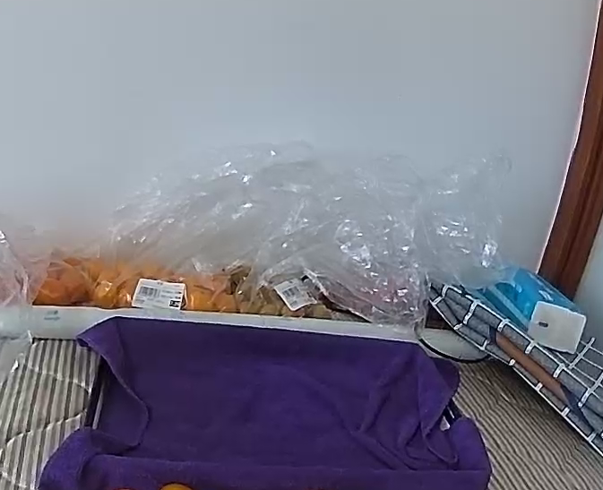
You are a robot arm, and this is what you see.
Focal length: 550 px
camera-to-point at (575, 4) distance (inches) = 28.9
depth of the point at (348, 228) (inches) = 26.8
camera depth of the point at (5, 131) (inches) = 23.3
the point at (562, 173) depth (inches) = 32.9
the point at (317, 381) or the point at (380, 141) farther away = point at (380, 141)
